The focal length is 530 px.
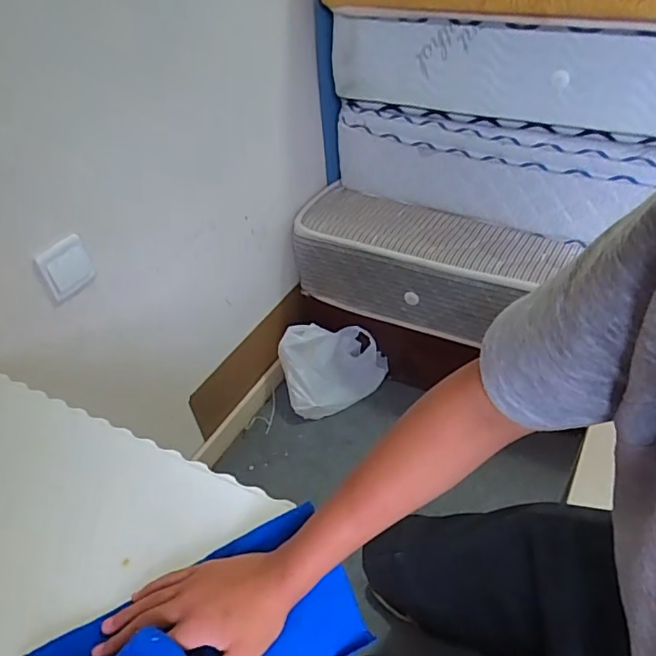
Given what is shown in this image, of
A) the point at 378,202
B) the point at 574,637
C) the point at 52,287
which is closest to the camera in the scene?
the point at 574,637

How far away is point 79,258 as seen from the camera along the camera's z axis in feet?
2.935

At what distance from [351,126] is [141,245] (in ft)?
2.102

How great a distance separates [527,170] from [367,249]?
395mm

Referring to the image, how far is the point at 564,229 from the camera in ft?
4.020

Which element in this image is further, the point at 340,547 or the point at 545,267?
the point at 545,267

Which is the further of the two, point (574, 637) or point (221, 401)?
point (221, 401)

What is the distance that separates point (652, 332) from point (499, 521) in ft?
1.299

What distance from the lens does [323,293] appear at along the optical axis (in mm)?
1465

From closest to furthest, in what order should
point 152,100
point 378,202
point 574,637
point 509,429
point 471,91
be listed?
point 509,429
point 574,637
point 152,100
point 471,91
point 378,202

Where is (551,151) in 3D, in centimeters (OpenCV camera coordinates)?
(47.0, -36.7, 114.2)

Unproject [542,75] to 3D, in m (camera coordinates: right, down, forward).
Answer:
(0.424, -0.497, 1.086)

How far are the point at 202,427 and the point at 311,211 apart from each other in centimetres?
63.5

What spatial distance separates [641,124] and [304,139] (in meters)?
0.762

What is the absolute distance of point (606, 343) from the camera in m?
0.295

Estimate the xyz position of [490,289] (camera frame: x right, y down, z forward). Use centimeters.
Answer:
(36.1, -8.3, 118.2)

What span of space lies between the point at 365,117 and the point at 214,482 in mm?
1073

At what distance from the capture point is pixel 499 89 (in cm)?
117.6

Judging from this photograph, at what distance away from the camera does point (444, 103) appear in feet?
4.154

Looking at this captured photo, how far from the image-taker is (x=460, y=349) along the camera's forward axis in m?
1.316

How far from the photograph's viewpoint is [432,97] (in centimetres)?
128.5

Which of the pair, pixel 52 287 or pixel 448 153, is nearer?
pixel 52 287

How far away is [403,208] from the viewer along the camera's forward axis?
1.437 metres
